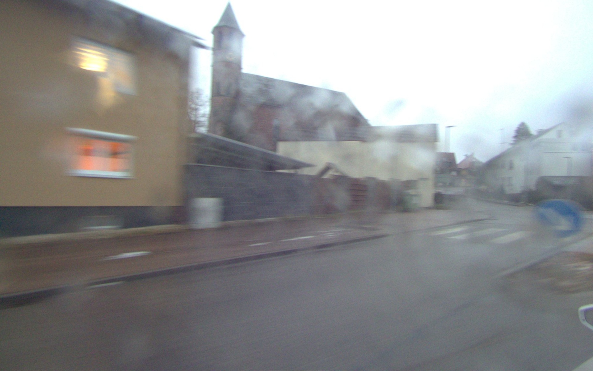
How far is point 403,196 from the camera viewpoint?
18.7 m

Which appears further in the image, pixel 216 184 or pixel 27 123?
pixel 216 184

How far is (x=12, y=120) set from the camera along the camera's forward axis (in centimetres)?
756

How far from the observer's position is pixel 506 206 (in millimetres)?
5153

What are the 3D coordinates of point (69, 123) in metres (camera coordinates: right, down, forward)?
(-6.30, -1.69, 8.34)

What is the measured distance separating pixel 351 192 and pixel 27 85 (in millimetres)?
13259

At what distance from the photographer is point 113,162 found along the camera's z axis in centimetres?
923

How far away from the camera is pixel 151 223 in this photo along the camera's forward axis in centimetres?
978

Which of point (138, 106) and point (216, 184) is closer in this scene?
point (138, 106)

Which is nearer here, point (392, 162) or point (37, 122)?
point (37, 122)

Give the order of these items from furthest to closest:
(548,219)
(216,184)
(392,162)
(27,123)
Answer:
(392,162) → (216,184) → (27,123) → (548,219)

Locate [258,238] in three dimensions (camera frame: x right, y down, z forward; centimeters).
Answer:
(-108, 129, 809)

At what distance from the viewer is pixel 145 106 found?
383 inches

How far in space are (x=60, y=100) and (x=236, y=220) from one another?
6173mm

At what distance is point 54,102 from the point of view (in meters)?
8.12

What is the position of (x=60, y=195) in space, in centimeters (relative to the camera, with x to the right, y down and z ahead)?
(-647, 21, 826)

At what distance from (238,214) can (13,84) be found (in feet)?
23.2

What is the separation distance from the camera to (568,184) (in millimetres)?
30995

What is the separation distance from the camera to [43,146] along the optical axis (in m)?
8.00

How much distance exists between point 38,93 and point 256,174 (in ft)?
22.0

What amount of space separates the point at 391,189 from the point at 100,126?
15344 millimetres

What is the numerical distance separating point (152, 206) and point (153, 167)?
123 centimetres

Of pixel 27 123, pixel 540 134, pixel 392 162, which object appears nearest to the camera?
pixel 27 123
